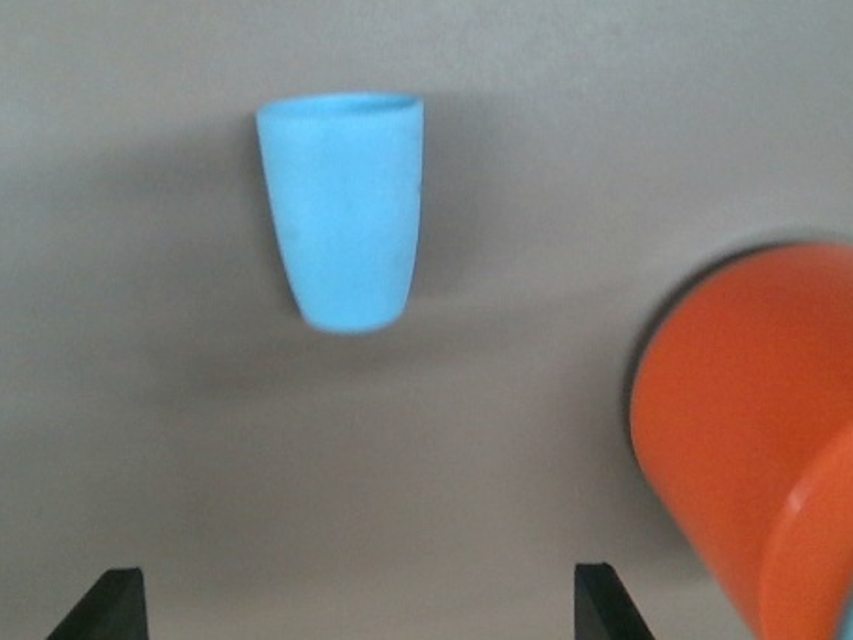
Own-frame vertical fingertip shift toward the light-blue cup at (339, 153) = Up.
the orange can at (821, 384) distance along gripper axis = 114 mm.
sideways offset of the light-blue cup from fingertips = 18 mm left.
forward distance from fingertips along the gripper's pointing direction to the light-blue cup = 165 mm.
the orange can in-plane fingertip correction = 169 mm right, then 19 mm up.
